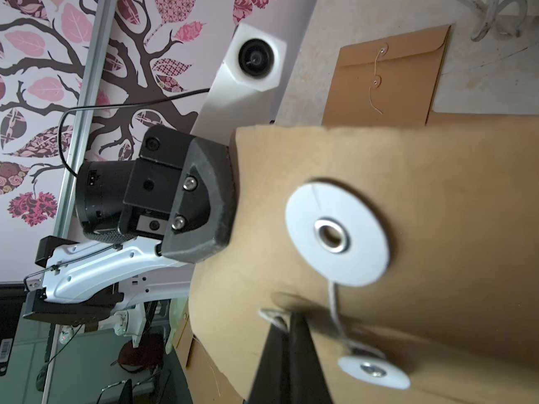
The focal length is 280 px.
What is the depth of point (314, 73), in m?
0.697
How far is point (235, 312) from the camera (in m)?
0.124
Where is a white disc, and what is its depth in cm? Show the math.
Location: (335, 230)
Edges: (294, 192), (379, 277)
Size in pixels = √((379 - 294)² + (277 - 192)²) = 120 px
Real size ≈ 2.7 cm
Distance = focal length × real size / size in pixels = 280 × 2.7 / 120 = 6.3 cm
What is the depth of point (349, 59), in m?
0.605
